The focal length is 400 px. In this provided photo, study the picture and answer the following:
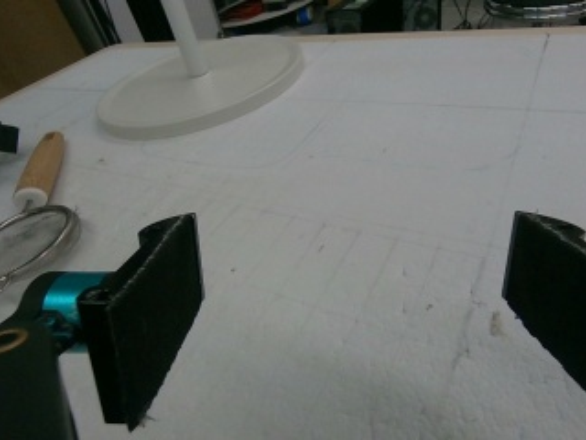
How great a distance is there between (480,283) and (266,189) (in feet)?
0.436

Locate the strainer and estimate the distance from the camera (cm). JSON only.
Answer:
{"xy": [10, 242], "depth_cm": 26.4}

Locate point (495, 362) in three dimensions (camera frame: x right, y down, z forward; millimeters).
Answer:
(70, 49, 134)

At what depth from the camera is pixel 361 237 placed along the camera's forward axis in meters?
0.194

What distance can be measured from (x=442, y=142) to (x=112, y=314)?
221mm

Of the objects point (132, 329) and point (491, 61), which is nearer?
point (132, 329)

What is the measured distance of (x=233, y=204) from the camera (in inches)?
9.42

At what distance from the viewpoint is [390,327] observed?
0.154 metres

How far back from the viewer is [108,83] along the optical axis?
48.8 centimetres

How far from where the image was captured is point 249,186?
0.819 ft

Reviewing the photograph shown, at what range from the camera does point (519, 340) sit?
0.137 metres

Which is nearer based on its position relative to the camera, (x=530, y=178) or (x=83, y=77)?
(x=530, y=178)

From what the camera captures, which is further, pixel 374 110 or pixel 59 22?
pixel 59 22

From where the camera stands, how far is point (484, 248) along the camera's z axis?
0.171 metres

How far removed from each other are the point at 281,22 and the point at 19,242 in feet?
9.572

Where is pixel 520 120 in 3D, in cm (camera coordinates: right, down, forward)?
(14.0, -6.1, 23.7)

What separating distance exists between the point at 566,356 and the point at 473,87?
25.1 cm

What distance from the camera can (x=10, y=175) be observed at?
13.63 inches
